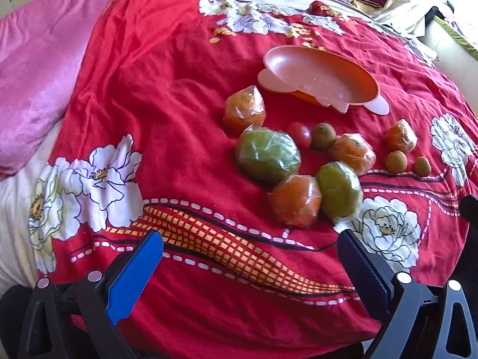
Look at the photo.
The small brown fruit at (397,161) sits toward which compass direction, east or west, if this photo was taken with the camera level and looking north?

east

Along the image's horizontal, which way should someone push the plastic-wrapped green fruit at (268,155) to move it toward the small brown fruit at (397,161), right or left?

right

